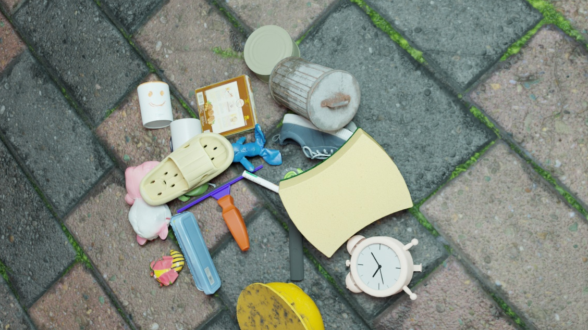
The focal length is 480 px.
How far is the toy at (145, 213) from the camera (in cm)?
124.6
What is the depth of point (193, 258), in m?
1.148
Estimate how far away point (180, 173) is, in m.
1.108
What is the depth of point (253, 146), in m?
1.149
